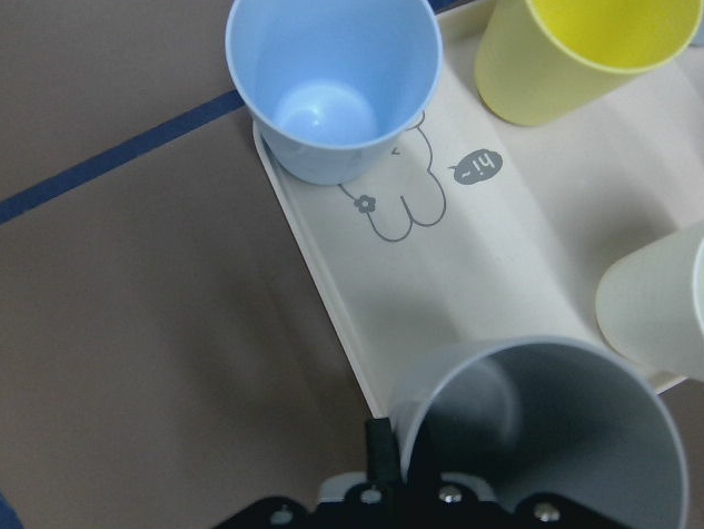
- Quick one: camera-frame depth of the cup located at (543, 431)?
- Around 0.193 meters.
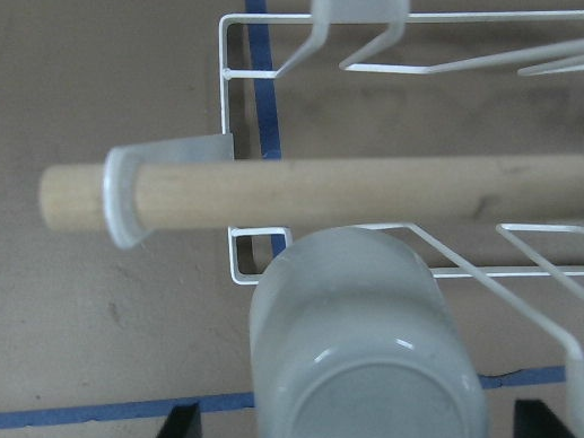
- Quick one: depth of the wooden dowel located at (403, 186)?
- Around 0.098 meters.
